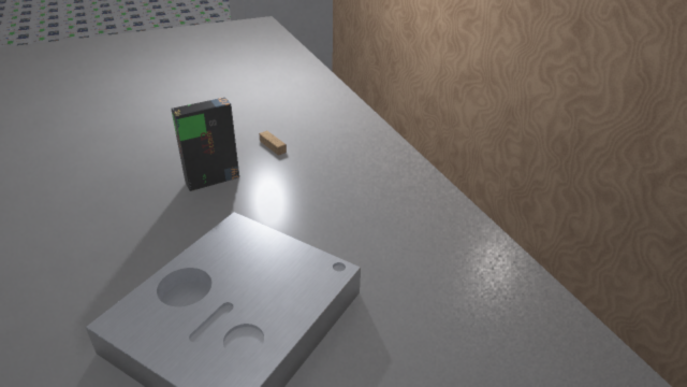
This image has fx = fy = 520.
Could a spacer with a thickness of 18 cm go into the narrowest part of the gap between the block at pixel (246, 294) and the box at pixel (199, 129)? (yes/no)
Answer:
No.
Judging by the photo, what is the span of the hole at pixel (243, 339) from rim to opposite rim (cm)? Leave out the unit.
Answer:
4
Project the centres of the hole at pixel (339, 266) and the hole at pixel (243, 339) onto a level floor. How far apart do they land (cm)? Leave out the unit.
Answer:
12
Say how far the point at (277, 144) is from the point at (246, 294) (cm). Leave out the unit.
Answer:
32
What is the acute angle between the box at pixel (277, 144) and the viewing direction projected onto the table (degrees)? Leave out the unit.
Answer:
40
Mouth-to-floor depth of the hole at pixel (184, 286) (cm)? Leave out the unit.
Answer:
2
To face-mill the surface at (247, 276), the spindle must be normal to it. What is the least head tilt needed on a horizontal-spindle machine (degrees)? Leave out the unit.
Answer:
90
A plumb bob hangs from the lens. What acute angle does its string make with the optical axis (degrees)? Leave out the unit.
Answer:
54
